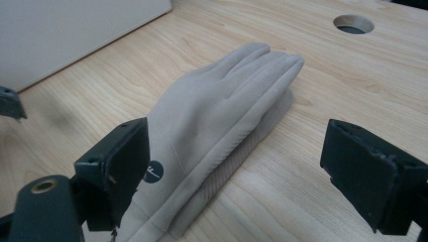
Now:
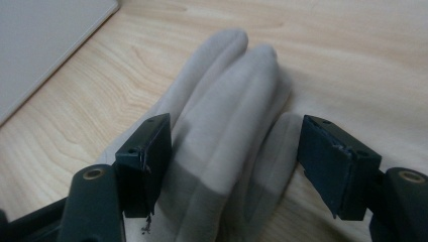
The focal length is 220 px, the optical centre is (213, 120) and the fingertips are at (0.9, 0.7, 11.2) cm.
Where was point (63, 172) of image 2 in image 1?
[130, 101]
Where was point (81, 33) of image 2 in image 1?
[142, 19]
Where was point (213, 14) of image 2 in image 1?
[243, 33]
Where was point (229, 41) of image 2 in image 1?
[256, 49]
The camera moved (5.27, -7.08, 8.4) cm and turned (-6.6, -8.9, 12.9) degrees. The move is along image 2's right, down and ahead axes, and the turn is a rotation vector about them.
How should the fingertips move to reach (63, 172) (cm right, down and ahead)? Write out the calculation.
In image 1: (130, 101)
Lens distortion: small
Without the rotation = (130, 101) rotated by (6.6, 8.9, -12.9) degrees = (161, 92)
Parallax in x = 161 − 63 = 98 px
Pixels from centre = 161 − 213 = -52 px
Depth = (focal length × move right − pixels from centre × move ahead) / parallax = (220 × 5.27 − (-52) × 8.4) / 98 = (1159.4 − (-436.8)) / 98 = 1596.2 / 98 = 16.3 cm
Right of the camera ≈ -11.3 cm
Down from the camera ≈ 3.9 cm
From the fingertips = (right, down, depth) − fingertips = (-11.3, 3.9, 16.3) − (0.9, 0.7, 11.2) = (-12.2, 3.2, 5.1) cm
Between the fingers? no
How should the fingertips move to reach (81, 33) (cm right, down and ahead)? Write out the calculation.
In image 1: (142, 19)
Lens distortion: small
Without the rotation = (142, 19) rotated by (6.6, 8.9, -12.9) degrees = (152, 8)
Parallax in x = 152 − 81 = 71 px
Pixels from centre = 152 − 213 = -61 px
Depth = (focal length × move right − pixels from centre × move ahead) / parallax = (220 × 5.27 − (-61) × 8.4) / 71 = (1159.4 − (-512.4)) / 71 = 1671.8 / 71 = 23.5 cm
Right of the camera ≈ -14.3 cm
Down from the camera ≈ -9.4 cm
From the fingertips = (right, down, depth) − fingertips = (-14.3, -9.4, 23.5) − (0.9, 0.7, 11.2) = (-15.2, -10.1, 12.3) cm
Between the fingers? no
